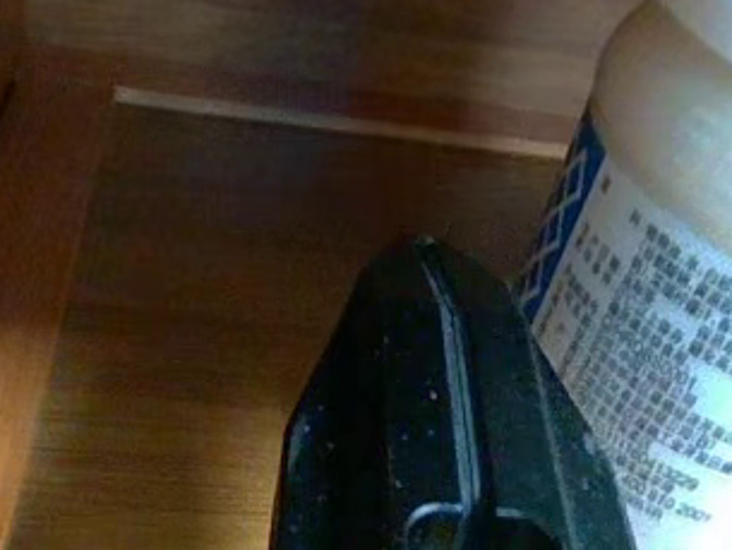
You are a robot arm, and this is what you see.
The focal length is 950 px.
<question>Nearer to camera: the spot at (x=673, y=157), or the spot at (x=382, y=123)?</question>
<answer>The spot at (x=673, y=157), I think.</answer>
<question>So how far away from us is the spot at (x=330, y=409) in this picture?</question>
<answer>3.2 in, roughly.</answer>
<question>The spot at (x=152, y=488) closer than the spot at (x=428, y=253)? Write 1 for yes and 0 for no.</question>
<answer>0</answer>
